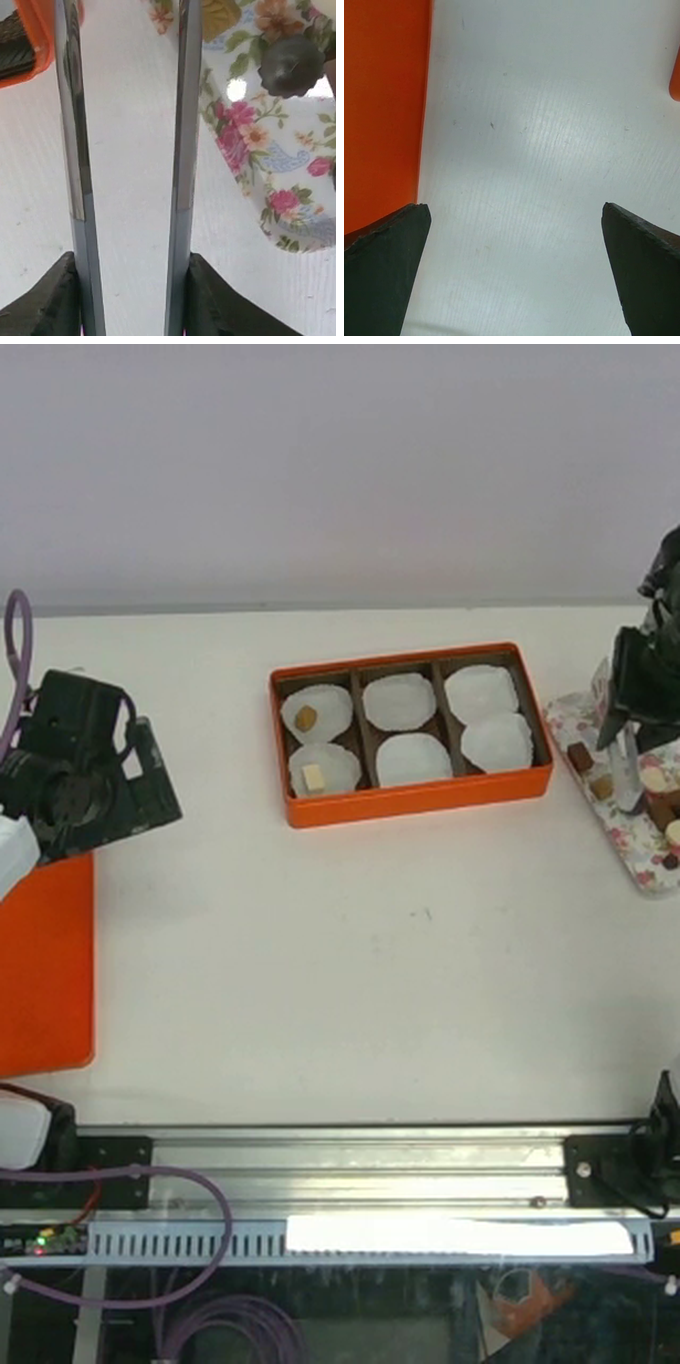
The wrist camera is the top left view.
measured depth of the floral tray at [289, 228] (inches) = 11.8
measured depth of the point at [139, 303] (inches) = 14.5
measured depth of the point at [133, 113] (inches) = 10.9
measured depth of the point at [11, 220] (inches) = 13.2
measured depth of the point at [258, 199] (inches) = 11.1
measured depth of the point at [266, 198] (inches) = 11.4
